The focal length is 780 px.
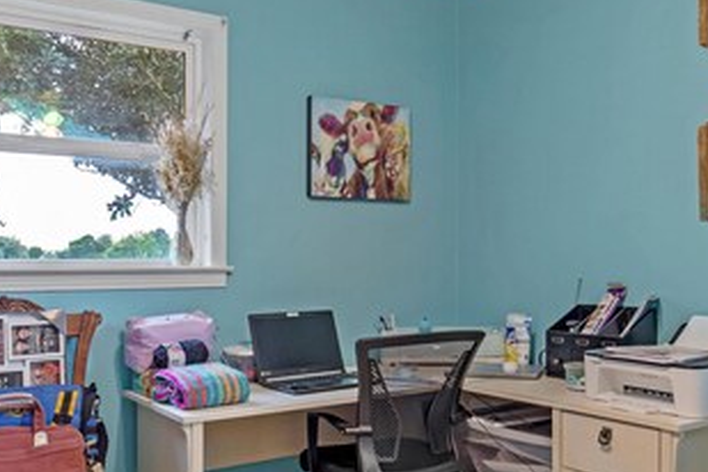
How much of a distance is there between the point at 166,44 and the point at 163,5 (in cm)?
15

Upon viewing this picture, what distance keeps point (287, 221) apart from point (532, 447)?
131 cm

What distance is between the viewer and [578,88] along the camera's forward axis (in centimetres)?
308

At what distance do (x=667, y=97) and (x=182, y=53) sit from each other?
1.79 metres

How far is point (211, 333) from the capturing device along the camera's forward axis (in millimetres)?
2843

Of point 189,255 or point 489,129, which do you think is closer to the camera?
point 189,255

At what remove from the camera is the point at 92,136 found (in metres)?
2.86

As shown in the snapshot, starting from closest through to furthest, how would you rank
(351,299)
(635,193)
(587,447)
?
1. (587,447)
2. (635,193)
3. (351,299)

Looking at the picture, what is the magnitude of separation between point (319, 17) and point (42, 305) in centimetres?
160

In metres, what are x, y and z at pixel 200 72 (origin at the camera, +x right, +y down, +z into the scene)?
(-0.59, -0.62, 3.05)

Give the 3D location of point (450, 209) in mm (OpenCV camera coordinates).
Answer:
(453, -119, 3671)

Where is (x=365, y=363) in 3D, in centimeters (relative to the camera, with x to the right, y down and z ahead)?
(4, 40, 244)

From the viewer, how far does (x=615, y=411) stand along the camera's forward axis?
2234mm

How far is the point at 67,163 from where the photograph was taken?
2.82 meters

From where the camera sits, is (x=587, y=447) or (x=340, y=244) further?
(x=340, y=244)

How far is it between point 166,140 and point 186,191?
0.64 feet

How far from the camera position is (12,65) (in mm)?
2722

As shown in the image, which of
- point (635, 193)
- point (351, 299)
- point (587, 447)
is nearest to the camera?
point (587, 447)

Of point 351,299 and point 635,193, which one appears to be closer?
point 635,193

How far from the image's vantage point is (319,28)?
330 cm

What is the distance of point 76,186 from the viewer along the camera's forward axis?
2.83 metres

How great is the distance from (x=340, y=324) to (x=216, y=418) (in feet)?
3.53

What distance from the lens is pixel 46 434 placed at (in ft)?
7.25
